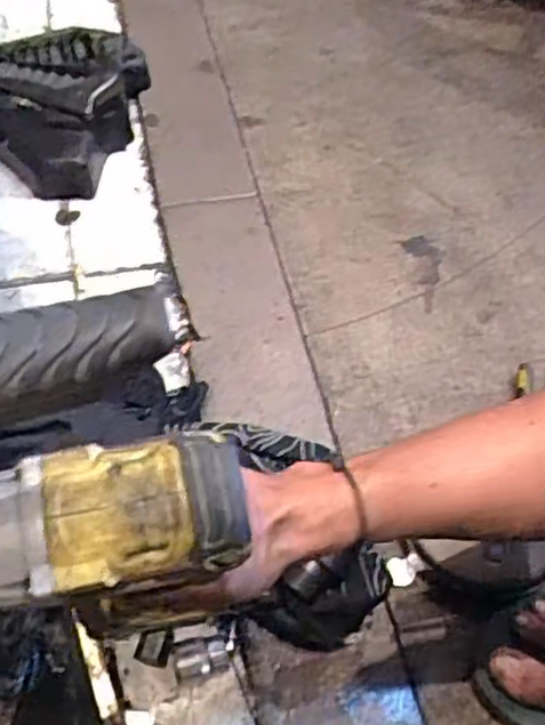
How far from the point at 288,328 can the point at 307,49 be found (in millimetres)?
464

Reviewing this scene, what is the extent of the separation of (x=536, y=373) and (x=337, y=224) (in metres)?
0.262

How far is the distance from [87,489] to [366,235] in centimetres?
57.5

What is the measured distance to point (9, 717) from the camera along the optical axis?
1.738ft

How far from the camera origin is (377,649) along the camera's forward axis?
1.871ft

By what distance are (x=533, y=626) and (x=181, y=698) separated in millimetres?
260

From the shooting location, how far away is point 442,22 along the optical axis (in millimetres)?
1041

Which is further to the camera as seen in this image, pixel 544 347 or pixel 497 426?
pixel 544 347

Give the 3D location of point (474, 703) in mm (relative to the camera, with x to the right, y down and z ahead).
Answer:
(144, 244, 551)

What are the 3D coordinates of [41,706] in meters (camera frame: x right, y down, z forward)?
(-0.164, 0.244, 0.538)

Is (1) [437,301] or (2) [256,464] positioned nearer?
(2) [256,464]

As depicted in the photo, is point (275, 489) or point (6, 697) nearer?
point (275, 489)

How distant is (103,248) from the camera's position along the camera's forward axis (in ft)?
2.628

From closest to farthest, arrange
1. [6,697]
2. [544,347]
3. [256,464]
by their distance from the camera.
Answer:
[6,697]
[256,464]
[544,347]

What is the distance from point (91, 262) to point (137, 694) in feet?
1.413

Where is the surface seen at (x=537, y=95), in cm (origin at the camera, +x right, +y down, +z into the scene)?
(33.8, -34.1, 96.4)

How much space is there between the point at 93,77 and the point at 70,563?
27.87 inches

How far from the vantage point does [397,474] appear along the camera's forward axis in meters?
0.410

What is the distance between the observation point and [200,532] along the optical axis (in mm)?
295

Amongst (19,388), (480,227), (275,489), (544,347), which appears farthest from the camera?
(480,227)

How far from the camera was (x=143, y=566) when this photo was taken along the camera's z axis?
29.4 cm

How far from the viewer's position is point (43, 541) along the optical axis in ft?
0.946

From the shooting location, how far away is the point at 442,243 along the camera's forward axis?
2.665 feet
